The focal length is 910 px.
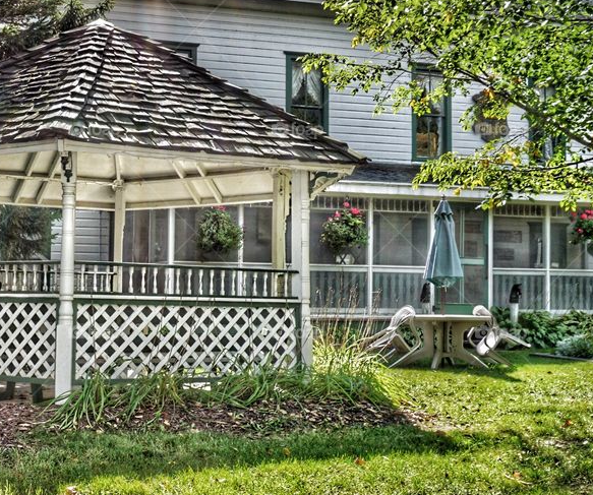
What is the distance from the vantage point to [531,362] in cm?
1501

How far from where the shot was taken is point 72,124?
8992 mm

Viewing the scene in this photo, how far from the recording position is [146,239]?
17256mm

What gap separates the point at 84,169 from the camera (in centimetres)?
1302

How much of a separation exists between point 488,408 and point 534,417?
29.8 inches

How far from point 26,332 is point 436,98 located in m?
5.79

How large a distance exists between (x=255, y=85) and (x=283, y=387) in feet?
33.2

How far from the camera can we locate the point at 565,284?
19.7 metres

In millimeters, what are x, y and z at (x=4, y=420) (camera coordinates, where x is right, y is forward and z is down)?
(-2740, 8470, 1622)

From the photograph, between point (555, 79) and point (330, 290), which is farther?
point (330, 290)

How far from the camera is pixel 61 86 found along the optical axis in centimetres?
1002

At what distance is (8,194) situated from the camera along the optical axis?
1291 cm

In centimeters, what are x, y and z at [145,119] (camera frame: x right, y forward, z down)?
(-162, 967, -138)

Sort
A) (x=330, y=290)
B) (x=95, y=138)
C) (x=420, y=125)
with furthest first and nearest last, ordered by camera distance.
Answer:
(x=420, y=125)
(x=330, y=290)
(x=95, y=138)

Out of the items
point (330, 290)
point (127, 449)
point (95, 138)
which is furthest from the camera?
point (330, 290)

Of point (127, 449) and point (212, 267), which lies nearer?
point (127, 449)

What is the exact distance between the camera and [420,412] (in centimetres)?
979

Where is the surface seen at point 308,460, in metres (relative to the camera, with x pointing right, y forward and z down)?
(0.10, 7.21, 1.69)

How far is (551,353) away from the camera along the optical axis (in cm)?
1663

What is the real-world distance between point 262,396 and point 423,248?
1019cm

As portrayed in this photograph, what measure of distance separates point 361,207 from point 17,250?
6.79 metres

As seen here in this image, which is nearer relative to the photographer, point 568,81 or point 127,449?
point 127,449

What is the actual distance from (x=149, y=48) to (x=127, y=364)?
4.42m
